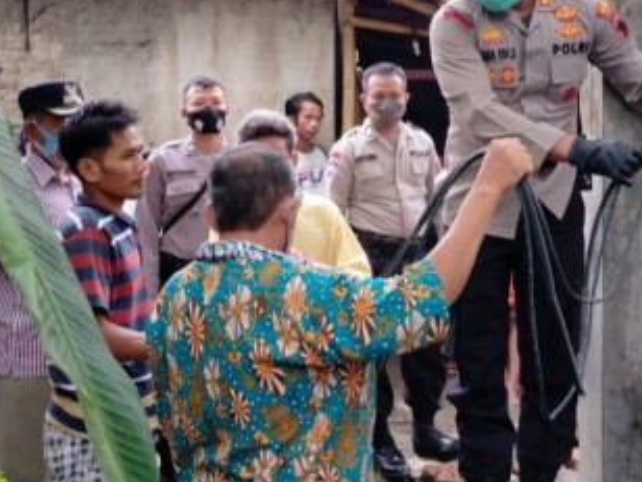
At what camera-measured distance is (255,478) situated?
2170 mm

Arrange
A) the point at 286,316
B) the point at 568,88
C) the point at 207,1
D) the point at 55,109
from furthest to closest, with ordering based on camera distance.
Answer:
the point at 207,1 > the point at 55,109 > the point at 568,88 > the point at 286,316

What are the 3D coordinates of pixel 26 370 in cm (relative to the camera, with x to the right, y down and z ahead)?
(-98, 43, 367)

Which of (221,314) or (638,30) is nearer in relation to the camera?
(221,314)

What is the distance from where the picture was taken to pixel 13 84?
8.90m

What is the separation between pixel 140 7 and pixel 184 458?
7028mm

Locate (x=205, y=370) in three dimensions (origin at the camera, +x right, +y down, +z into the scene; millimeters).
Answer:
(-232, 260, 2187)

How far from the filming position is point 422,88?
10.4 metres

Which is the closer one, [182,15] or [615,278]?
[615,278]

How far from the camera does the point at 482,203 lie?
2.15 m

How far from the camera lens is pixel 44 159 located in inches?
150

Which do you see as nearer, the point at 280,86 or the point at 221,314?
the point at 221,314

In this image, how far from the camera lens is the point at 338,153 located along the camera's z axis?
18.3 ft

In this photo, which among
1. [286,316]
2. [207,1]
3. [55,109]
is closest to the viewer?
[286,316]

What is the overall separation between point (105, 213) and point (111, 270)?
0.54 feet

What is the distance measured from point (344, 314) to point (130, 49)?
286 inches

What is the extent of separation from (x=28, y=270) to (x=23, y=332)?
2.93m

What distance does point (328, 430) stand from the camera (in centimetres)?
218

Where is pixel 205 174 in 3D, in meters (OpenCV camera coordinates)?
(-0.55, -0.32, 5.09)

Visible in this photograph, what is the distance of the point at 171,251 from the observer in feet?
16.7

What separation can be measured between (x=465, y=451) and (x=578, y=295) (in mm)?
606

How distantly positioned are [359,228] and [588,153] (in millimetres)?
3027

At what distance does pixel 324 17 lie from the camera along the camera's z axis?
28.9ft
